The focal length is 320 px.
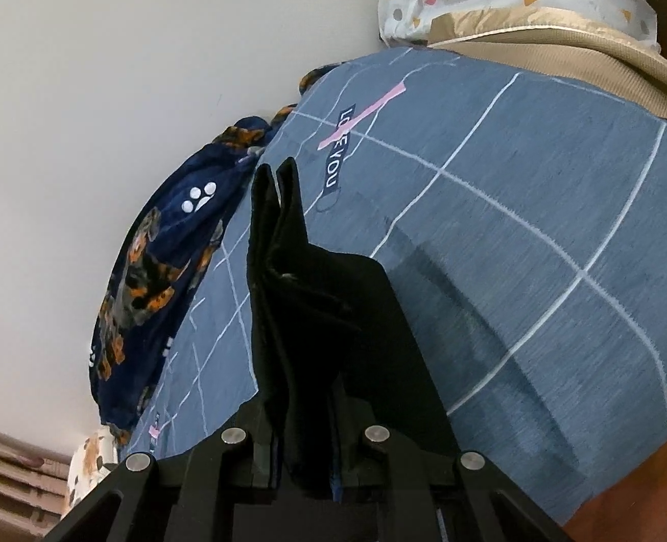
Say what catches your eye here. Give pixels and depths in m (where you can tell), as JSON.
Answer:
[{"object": "pants", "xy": [306, 304]}, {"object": "sheet", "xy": [535, 212], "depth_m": 0.148}, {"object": "beige cover", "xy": [561, 43]}]

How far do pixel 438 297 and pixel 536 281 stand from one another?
0.060 metres

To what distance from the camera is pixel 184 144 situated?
541 mm

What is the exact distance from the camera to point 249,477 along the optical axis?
0.211 ft

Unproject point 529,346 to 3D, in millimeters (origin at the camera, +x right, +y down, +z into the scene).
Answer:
(95, 34, 127)

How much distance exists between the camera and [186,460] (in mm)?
66

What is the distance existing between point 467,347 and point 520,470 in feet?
0.232

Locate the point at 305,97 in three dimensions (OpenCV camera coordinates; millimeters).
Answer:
(-42, -305, 495)

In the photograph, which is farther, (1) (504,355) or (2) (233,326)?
(2) (233,326)

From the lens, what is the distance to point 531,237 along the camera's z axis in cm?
14.6

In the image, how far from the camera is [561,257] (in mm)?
129

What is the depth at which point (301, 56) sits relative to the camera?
21.33 inches

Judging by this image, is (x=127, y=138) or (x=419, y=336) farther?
(x=127, y=138)

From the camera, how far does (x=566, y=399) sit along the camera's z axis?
0.337 ft

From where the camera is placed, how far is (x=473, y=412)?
0.440 ft

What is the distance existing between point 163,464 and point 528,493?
14.5 cm

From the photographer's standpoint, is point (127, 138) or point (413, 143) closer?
point (413, 143)

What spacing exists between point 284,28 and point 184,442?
2.489 ft
